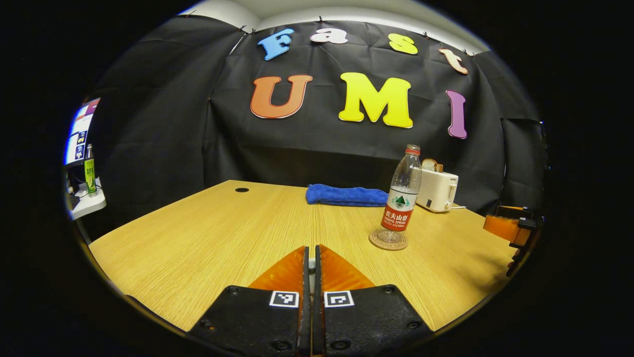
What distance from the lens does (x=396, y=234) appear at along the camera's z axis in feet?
0.939

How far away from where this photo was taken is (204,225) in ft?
0.867

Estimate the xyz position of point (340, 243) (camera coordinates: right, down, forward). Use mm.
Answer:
(45, 139, 281)

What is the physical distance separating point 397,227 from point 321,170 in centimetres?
45.3

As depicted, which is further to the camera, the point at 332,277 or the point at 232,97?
the point at 232,97

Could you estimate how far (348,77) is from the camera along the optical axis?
614 millimetres

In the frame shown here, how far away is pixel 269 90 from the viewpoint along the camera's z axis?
26.66 inches

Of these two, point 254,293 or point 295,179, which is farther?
point 295,179

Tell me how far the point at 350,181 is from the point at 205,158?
76.6cm

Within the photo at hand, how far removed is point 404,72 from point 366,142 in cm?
51.4

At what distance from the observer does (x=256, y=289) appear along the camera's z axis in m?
0.064

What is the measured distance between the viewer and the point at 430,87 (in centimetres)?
54.5

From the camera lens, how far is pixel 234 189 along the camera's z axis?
570 mm

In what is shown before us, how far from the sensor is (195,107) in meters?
0.597

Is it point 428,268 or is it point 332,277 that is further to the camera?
point 428,268

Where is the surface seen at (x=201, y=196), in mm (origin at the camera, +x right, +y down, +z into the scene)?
(-381, 66, 429)

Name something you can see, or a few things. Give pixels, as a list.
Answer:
- lit monitor (77, 137)

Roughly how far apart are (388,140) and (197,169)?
960 mm
